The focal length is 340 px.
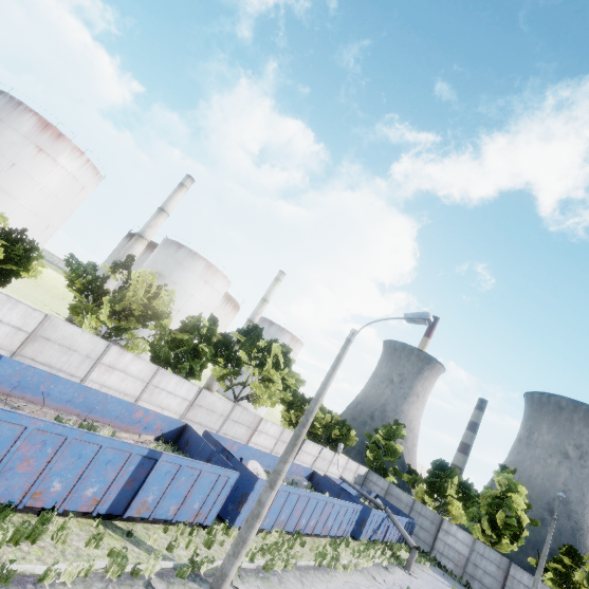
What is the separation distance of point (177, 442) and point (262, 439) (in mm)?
9757

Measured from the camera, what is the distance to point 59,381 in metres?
12.3

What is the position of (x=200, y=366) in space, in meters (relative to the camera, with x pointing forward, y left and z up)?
(25.77, 7.14, -5.50)

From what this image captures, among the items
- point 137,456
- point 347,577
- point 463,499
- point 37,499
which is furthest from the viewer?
point 463,499

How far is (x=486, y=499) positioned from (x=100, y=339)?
3758 cm

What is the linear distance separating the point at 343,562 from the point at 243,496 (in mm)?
8009

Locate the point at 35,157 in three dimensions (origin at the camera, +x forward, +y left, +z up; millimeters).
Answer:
(35551, 26887, 14219)

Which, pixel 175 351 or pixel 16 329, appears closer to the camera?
pixel 16 329

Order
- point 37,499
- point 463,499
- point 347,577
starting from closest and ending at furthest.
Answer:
point 37,499 < point 347,577 < point 463,499

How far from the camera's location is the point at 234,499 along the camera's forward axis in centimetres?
1446

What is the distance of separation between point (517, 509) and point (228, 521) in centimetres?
3171

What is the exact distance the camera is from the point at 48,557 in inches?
306

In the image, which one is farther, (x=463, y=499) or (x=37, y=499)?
(x=463, y=499)

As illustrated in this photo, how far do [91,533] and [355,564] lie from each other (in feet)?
50.0

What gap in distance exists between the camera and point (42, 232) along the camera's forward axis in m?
39.0

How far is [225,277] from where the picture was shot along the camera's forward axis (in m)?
55.3

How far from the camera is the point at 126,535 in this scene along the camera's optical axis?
9.99 m

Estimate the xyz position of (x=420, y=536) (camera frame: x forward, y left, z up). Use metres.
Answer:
(32.64, -12.23, -23.57)

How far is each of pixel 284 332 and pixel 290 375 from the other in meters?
41.0

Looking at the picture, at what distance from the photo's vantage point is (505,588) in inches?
1094

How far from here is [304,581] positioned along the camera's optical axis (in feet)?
44.4

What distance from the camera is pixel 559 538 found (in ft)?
251

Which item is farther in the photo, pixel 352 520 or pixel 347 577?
pixel 352 520
